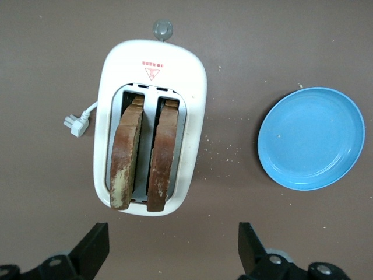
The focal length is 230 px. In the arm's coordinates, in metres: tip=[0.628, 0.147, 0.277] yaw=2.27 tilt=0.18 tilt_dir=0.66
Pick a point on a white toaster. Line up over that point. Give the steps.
White toaster: at (148, 124)
Going straight down, the gripper lands at: (180, 167)
Offset right in the image ≈ -0.037 m
Offset up in the image ≈ 0.054 m
Image right, in the arm's axes = (cos(yaw), sin(yaw)) = (cos(2.27), sin(2.27)) = (-0.644, 0.765)
Image up, in the arm's axes = (-sin(yaw), cos(yaw)) = (-0.765, -0.644)
Move = offset right × image right + offset up × image up = -0.037 × (-0.644, 0.765) + 0.054 × (-0.765, -0.644) = (-0.017, -0.063) m
Target = tip + move = (0.628, 0.147) + (-0.017, -0.063) = (0.611, 0.084) m
Length of the move = √((-0.017)² + (-0.063)²) = 0.065 m
Lined up already (within 0.02 m)? 0.065 ≥ 0.02, so no
